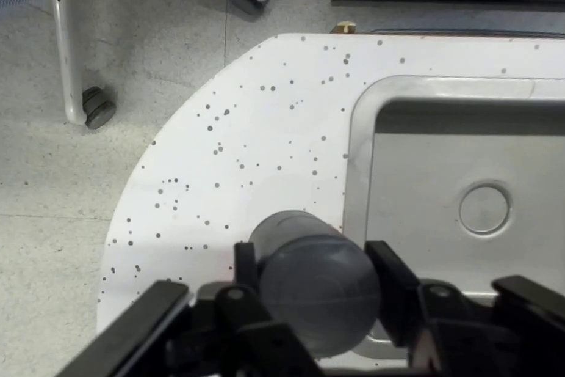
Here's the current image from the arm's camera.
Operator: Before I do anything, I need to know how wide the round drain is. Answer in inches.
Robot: Approx. 1.5 inches.
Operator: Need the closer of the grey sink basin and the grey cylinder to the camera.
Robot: The grey cylinder.
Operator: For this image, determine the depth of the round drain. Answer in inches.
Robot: Approx. 13.7 inches.
